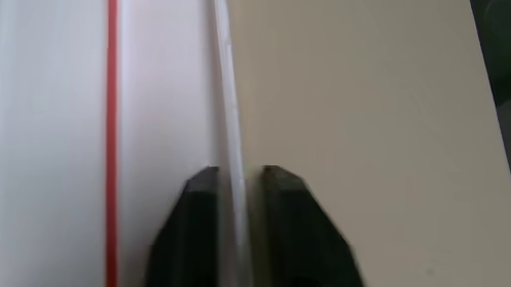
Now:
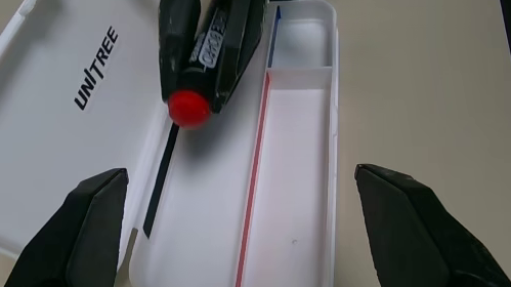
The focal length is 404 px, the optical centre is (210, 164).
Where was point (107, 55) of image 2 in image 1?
out of view
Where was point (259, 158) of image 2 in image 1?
[117, 93]
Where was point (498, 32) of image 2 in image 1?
out of view
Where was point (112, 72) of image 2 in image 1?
out of view
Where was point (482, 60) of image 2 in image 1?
out of view
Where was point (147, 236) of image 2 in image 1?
out of view
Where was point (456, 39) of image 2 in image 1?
out of view
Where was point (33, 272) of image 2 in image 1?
on the gripper
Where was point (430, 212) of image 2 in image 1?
on the gripper
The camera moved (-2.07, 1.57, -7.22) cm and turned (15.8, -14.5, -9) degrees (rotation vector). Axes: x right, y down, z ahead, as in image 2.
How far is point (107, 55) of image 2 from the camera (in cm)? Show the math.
In image 1: out of view, so can't triangulate
Depth by eye: about 20.5 cm
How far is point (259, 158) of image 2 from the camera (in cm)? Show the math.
In image 1: (117, 93)
Lens distortion: small
Without the rotation = (117, 93) rotated by (-15.8, 14.5, 9) degrees = (225, 200)
Parallax in y = 200 - 158 = 42 px
Pixels from centre = 200 - 164 = 36 px
Depth = (focal length * move down - pixels from centre * move ahead) / parallax = (404 * 1.57 - 36 * (-7.22)) / 42 = (634.28 - (-259.92)) / 42 = 894.2 / 42 = 21.3 cm
